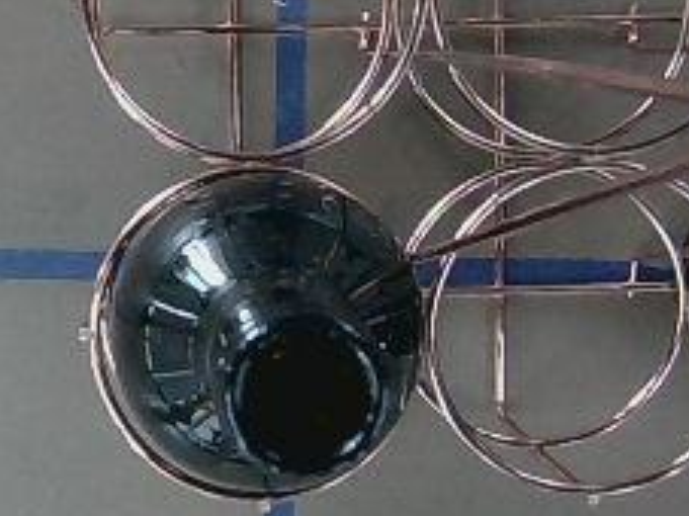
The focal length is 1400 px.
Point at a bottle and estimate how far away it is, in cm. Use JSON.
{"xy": [271, 393], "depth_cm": 21.8}
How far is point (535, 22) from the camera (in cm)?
46.0
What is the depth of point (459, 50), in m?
0.465
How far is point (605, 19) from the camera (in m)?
0.458
